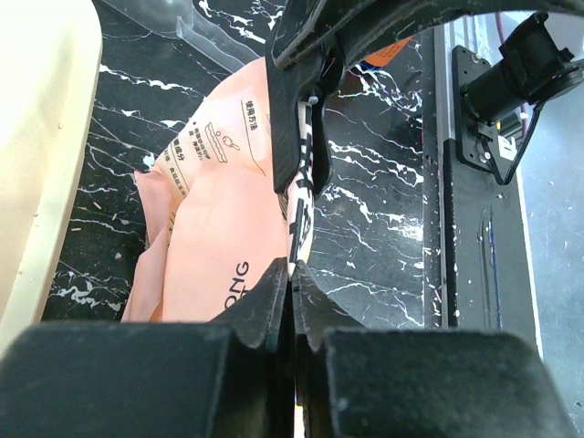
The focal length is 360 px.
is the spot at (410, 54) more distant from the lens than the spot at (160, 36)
Yes.

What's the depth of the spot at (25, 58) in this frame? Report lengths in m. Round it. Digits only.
0.17

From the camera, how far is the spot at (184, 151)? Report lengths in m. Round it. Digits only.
0.21

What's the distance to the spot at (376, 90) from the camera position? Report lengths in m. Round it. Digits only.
0.43

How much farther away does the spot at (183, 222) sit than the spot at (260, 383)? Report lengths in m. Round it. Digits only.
0.14

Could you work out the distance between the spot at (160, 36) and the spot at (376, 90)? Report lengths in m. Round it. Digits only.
0.25

